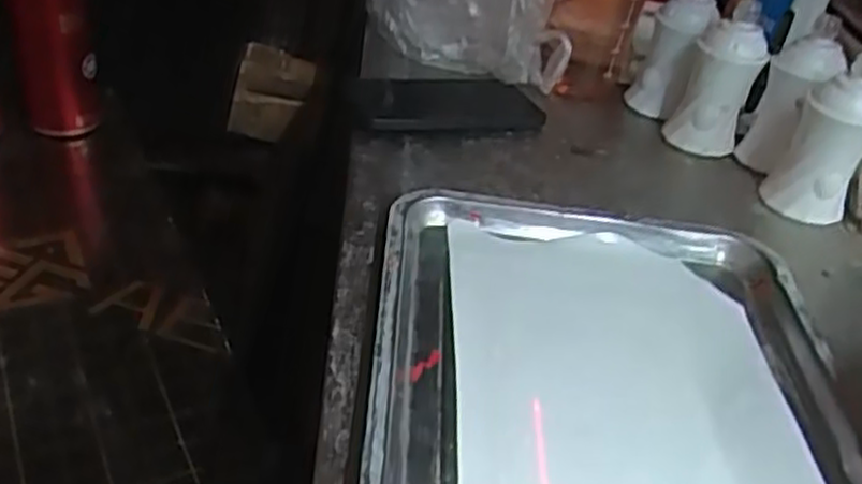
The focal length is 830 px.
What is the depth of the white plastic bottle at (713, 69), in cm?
67.6
